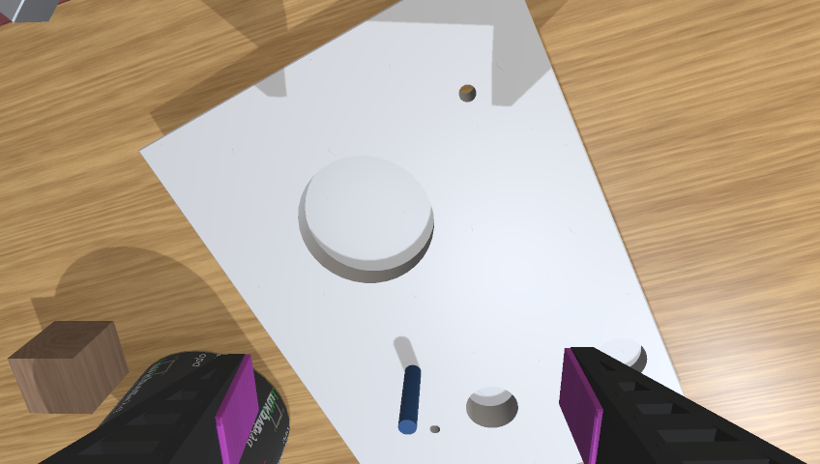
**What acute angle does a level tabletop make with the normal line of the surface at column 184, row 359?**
0 deg.

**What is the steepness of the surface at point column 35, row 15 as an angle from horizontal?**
90 deg.

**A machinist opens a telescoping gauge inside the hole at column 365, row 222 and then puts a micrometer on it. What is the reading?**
49 millimeters.

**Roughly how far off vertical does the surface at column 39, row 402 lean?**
90 deg.

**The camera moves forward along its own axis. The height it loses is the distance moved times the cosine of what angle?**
23 deg.

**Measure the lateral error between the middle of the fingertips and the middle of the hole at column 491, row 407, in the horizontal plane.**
87 millimeters.

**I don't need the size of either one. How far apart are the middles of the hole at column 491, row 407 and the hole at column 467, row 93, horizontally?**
126 millimeters.

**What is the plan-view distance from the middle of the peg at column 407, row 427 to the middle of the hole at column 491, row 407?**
36 millimeters.

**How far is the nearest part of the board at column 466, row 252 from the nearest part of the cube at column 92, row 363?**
73 millimeters.

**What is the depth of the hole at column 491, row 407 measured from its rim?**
13 millimeters.

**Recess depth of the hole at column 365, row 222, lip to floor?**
10 millimeters.

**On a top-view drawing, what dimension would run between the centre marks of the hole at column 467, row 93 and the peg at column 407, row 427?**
111 millimeters.

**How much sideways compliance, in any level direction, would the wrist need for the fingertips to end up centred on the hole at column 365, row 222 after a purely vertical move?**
22 millimeters.

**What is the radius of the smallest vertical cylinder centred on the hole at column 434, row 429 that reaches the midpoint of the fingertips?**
96 millimeters.

